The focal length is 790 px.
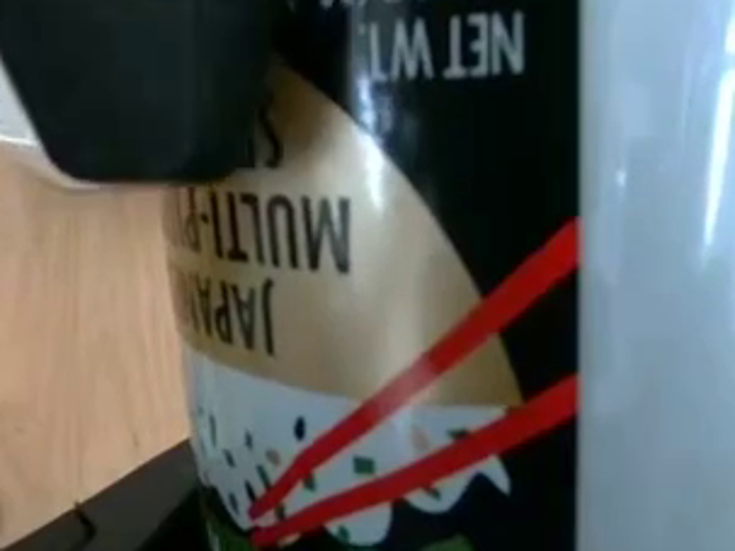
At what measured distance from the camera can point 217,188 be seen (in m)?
0.062

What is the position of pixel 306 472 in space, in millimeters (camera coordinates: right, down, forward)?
(-5, 16, 62)

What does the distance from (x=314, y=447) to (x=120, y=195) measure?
0.330 meters

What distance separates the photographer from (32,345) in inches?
13.71

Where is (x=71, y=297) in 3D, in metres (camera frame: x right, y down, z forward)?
(-0.132, 0.010, 0.355)

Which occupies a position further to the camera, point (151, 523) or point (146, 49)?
point (151, 523)

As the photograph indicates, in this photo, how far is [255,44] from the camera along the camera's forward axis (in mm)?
49

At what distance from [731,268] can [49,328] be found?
13.42 inches

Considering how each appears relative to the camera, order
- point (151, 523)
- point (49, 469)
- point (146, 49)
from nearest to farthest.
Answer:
point (146, 49), point (151, 523), point (49, 469)

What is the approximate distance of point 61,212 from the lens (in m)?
0.363

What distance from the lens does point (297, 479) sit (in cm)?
6.2

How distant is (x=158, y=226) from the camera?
1.203 feet

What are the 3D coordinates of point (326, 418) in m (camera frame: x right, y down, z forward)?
(-0.003, 0.011, 0.060)

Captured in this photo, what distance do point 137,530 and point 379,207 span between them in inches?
1.48

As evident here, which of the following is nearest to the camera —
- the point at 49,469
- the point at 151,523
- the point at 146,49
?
the point at 146,49

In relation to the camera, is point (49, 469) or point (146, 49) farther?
point (49, 469)

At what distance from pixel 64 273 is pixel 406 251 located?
33.2 centimetres

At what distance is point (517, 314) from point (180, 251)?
3.0 cm

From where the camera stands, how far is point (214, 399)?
0.220ft

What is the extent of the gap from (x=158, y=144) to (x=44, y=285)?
0.333 metres

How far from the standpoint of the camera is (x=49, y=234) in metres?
0.360

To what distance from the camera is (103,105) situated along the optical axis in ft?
0.162

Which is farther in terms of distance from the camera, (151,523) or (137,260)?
(137,260)
